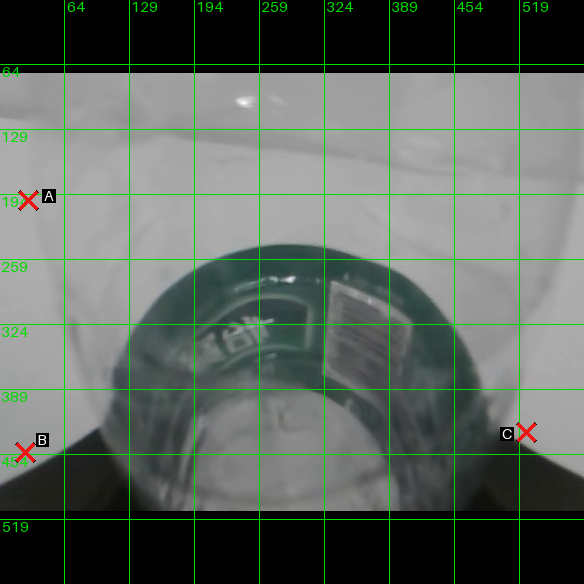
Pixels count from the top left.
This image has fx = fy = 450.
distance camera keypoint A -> 11.8 in.
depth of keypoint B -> 6.7 in.
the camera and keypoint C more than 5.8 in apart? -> Yep.
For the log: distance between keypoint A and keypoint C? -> 12.5 in.
